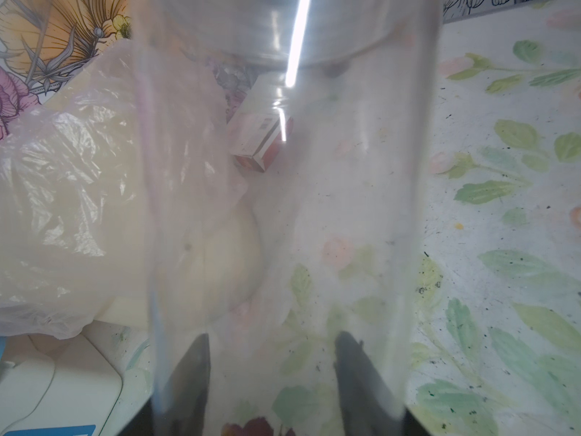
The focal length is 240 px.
1. What is the true 3D distance from the spot at pixel column 16, row 190 to the spot at pixel column 552, row 201?
1) 426 millimetres
2) 228 millimetres
3) 1488 millimetres
4) 796 millimetres
1
2. What is the true 3D distance from the spot at pixel column 2, row 66 to the spot at pixel column 337, row 354?
1) 604 millimetres
2) 315 millimetres
3) 86 millimetres
4) 164 millimetres
1
3. What is the true 3D distance from the spot at pixel column 471, row 408 to the spot at pixel column 88, row 398?
1) 415 millimetres
2) 294 millimetres
3) 208 millimetres
1
4. How much distance separates the camera from the spot at pixel column 552, row 201?
1) 499 millimetres
2) 254 millimetres
2
5. For the spot at pixel column 337, row 354 and the spot at pixel column 527, row 33, which is farther from the camera?
1) the spot at pixel column 527, row 33
2) the spot at pixel column 337, row 354
1
6. Quick one: depth of the spot at pixel column 471, row 408?
1) 98 millimetres
2) 433 millimetres
3) 206 millimetres
3
7. Depth-wise, the spot at pixel column 88, row 398 or the spot at pixel column 16, row 190: which comes first?
1) the spot at pixel column 88, row 398
2) the spot at pixel column 16, row 190
2
8. what is distance of the spot at pixel column 2, row 66 to the camera
1) 339 millimetres
2) 649 millimetres
1
